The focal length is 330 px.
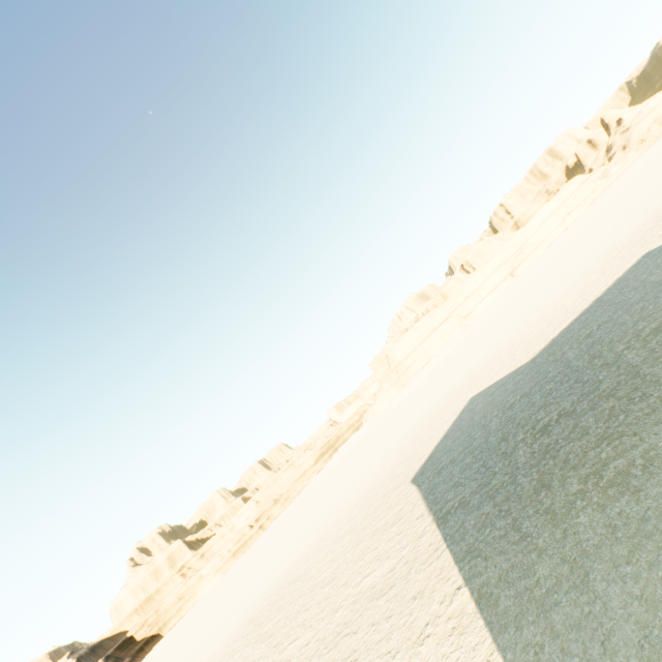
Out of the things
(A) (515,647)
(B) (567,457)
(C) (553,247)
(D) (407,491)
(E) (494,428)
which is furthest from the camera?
(C) (553,247)

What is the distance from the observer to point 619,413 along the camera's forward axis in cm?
700

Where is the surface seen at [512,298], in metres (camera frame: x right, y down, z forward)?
(26.89, -4.83, 49.03)

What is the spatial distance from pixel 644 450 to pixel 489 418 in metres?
8.05

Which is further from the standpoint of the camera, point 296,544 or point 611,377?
point 296,544

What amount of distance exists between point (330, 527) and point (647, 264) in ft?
70.8

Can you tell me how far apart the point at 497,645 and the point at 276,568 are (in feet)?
82.7

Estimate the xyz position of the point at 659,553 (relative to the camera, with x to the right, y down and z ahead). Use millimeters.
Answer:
(4081, 2770, 4113)

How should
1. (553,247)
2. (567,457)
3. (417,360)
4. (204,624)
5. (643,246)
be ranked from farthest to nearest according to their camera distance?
(417,360), (553,247), (204,624), (643,246), (567,457)

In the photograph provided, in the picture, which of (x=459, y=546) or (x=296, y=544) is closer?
(x=459, y=546)

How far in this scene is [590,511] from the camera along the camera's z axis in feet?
18.1

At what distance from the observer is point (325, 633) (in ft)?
31.9

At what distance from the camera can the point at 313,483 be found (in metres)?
74.3

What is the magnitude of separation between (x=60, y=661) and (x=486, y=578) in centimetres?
8613

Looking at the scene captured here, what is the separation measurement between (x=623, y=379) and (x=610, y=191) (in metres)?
73.7

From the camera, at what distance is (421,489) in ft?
43.1

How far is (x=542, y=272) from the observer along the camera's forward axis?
4419cm

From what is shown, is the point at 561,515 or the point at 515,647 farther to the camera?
the point at 561,515

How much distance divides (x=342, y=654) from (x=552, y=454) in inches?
276

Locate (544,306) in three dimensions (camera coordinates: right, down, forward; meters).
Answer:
(15.11, -1.72, 23.42)

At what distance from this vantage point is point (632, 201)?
100 ft

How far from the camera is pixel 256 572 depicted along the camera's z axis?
32719 millimetres

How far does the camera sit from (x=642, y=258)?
14273 mm
